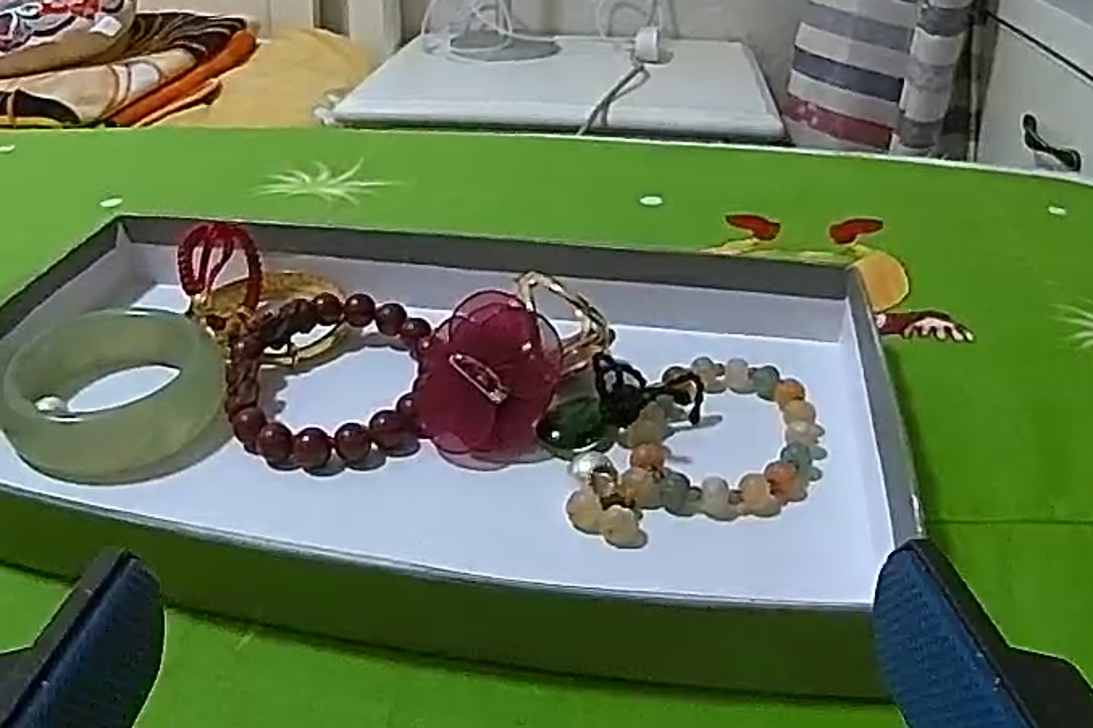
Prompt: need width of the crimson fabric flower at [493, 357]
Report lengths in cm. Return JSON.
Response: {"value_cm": 4.0}

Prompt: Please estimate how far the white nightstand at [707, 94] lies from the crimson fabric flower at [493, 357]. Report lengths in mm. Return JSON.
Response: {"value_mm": 963}

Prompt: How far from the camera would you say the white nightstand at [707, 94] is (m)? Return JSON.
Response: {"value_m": 1.186}

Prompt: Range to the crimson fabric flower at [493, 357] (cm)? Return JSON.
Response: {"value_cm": 29.0}

